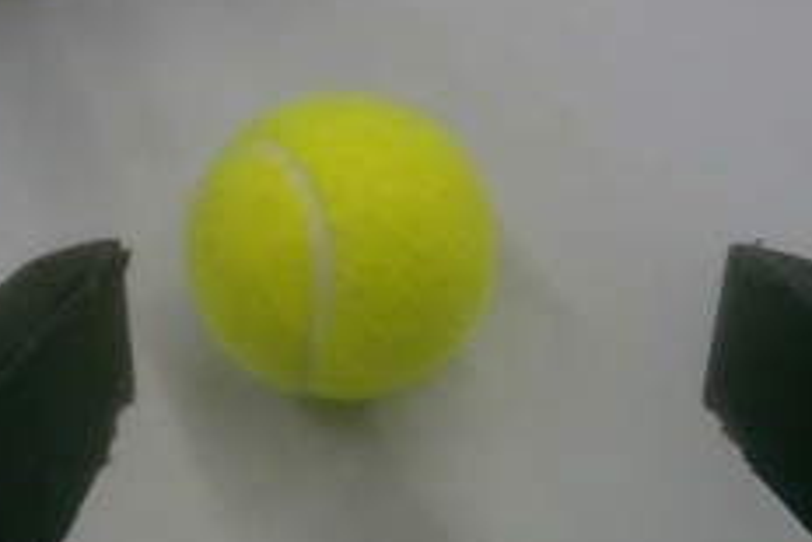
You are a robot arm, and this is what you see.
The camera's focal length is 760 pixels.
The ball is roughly six centimetres across.
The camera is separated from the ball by fourteen centimetres.
